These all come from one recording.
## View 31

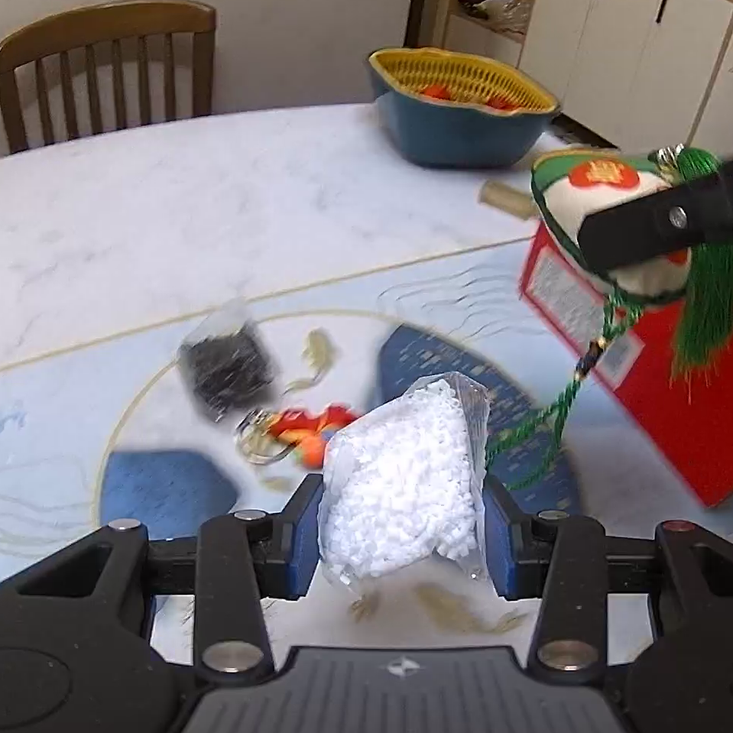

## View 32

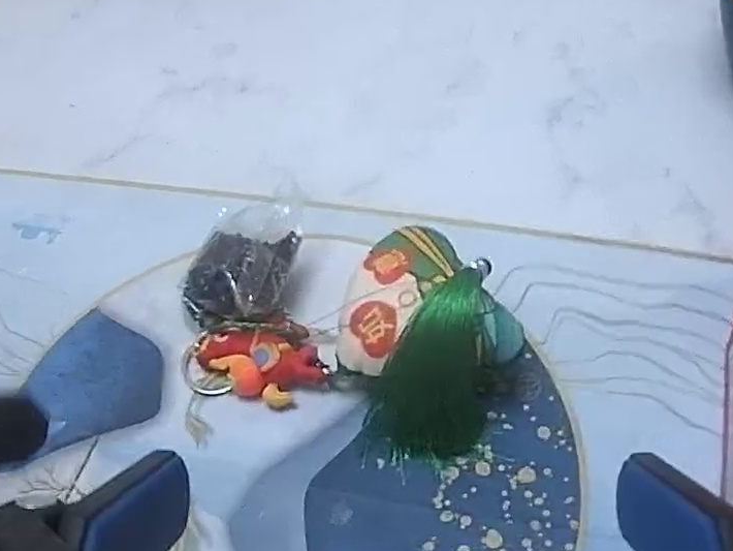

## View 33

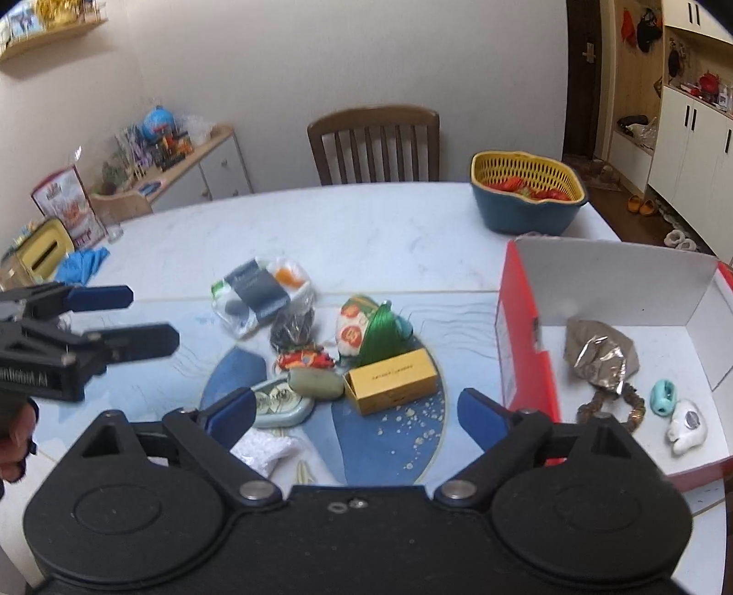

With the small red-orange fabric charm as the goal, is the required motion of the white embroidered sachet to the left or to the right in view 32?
left
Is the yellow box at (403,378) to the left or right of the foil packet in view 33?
left
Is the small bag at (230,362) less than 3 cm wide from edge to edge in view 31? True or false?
false
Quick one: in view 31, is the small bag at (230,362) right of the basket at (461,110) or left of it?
left
